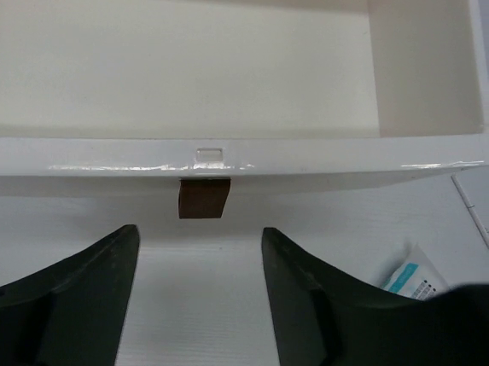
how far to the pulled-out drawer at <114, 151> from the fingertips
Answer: 0.056 m.
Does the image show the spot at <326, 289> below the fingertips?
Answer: Yes.
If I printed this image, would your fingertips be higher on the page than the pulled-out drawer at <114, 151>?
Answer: No.
